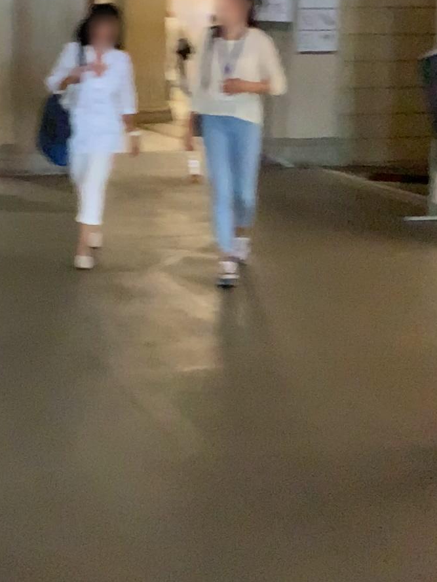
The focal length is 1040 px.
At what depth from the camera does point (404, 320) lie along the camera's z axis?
5.14m

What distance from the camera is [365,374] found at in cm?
442

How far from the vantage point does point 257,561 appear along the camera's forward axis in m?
2.96

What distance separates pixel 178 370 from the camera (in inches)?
174

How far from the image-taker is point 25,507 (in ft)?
10.5

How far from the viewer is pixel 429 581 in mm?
2906

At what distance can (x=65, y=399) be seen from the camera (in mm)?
4065

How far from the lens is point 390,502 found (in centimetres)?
334
